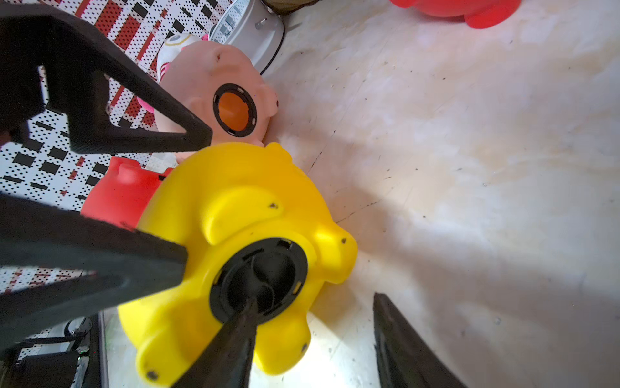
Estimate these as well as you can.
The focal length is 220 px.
### Please give the horizontal and the vertical move that line up the jaws with the pale pink piggy bank located at x=210, y=76.
A) 3.3 inches to the right, 3.4 inches up
B) 3.3 inches to the left, 3.4 inches up
C) 3.3 inches to the right, 3.4 inches down
D) 3.3 inches to the left, 3.4 inches down
B

